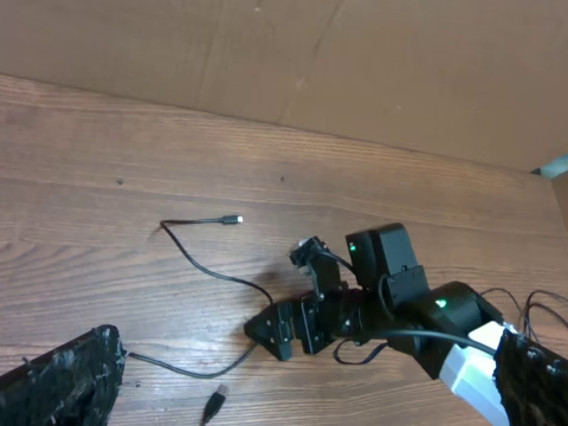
pixel 363,278 distance from lens (centimeters): 41.2
distance camera to pixel 191,86 (centimeters): 63.1
farther target (pixel 550,399, pixel 432,212): pixel 432,212
